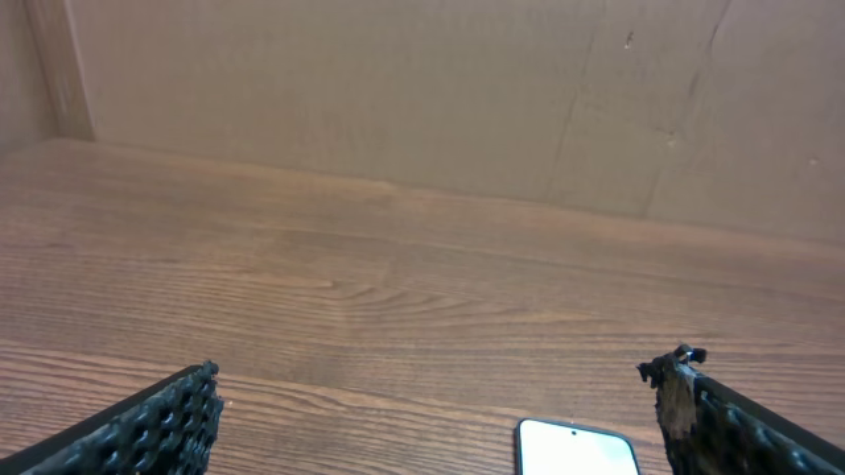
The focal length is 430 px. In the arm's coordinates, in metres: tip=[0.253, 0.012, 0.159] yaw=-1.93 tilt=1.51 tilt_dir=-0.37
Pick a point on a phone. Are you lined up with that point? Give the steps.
Phone: at (568, 449)
Where the gripper would land if it went straight down: below the picture
Offset right in the picture ≈ 0.117 m
Offset up in the picture ≈ 0.104 m
Picture right, in the arm's axes = (cos(yaw), sin(yaw)) = (cos(-1.93), sin(-1.93)) = (-0.352, -0.936)
Picture up, in the arm's axes = (-sin(yaw), cos(yaw)) = (0.936, -0.352)
Move = offset right · picture right + offset up · picture up = 0.117 · (-0.352, -0.936) + 0.104 · (0.936, -0.352) = (0.056, -0.146) m
Target = tip + move = (0.253, 0.012) + (0.056, -0.146) = (0.309, -0.134) m
Length of the move = √(0.056² + (-0.146)²) = 0.156 m
Lined up (within 0.02 m)? 0.156 ≥ 0.02, so no
